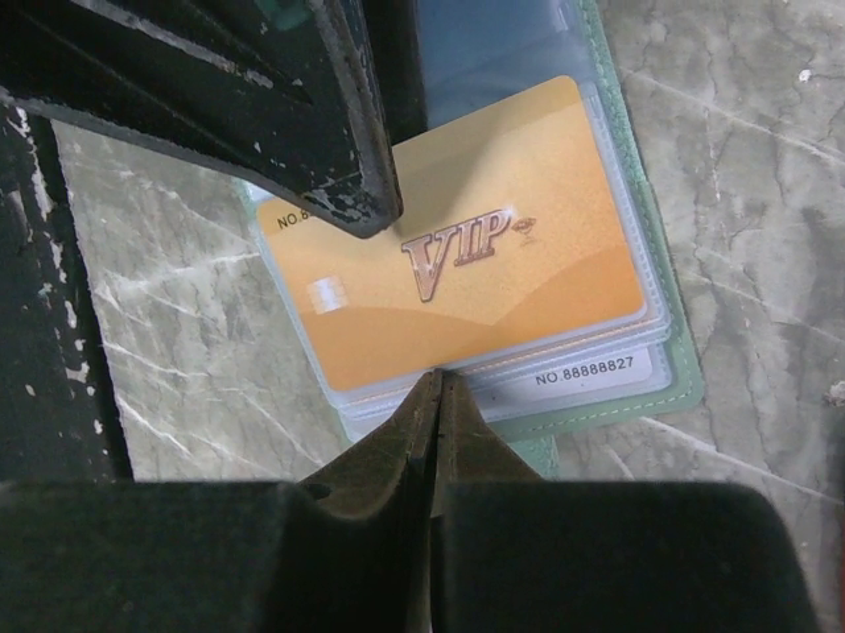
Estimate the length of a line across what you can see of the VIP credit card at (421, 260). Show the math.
True span ~ 8.7 cm
Edges: (293, 305), (610, 194)
Span in the image = sqrt((610 - 293)**2 + (305 - 194)**2) = 336 px
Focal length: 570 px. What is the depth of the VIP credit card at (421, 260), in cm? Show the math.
Depth = focal length * true span / span in the image = 570 * 8.7 / 336 = 14.8 cm
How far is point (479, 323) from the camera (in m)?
0.144
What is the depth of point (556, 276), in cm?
13.6
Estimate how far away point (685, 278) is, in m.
0.140
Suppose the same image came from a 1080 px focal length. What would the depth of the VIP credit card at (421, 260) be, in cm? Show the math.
Depth = focal length * true span / span in the image = 1080 * 8.7 / 336 = 28.0 cm
